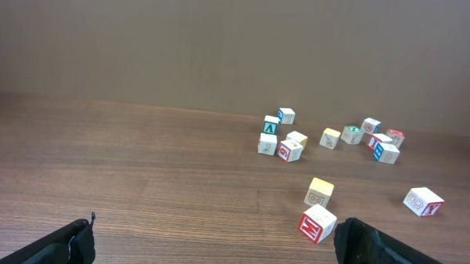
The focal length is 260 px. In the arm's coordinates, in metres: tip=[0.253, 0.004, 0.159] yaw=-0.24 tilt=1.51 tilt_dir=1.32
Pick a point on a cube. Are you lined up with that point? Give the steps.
Cube: pixel (424, 202)
Where the gripper would land if lowered vertically: below the picture
Error right in the picture ≈ 0.318 m
Error up in the picture ≈ 0.208 m
Picture right, in the arm's axes = (cos(yaw), sin(yaw)) = (cos(-0.24), sin(-0.24)) = (0.971, -0.238)
Picture up, in the arm's axes = (-sin(yaw), cos(yaw)) = (0.238, 0.971)
Move = error right × picture right + error up × picture up = 0.318 × (0.971, -0.238) + 0.208 × (0.238, 0.971) = (0.358, 0.126) m
New position = tip + move = (0.253, 0.004) + (0.358, 0.126) = (0.611, 0.130) m
Length of the move = √(0.358² + 0.126²) = 0.380 m
Lined up (within 0.02 m)? 0.380 ≥ 0.02, so no
